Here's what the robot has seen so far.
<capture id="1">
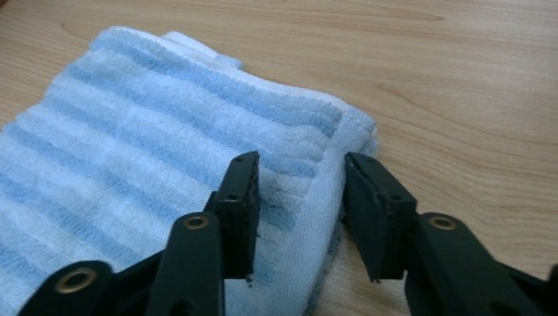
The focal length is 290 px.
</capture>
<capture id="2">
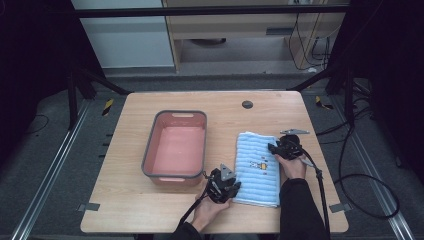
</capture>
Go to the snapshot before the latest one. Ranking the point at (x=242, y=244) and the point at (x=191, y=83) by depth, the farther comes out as the point at (x=191, y=83).
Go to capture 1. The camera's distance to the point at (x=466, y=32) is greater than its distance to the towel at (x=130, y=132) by 0.032 meters.
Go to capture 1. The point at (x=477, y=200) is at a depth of 0.106 meters.
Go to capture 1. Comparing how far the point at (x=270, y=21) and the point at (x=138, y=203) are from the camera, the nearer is the point at (x=138, y=203).
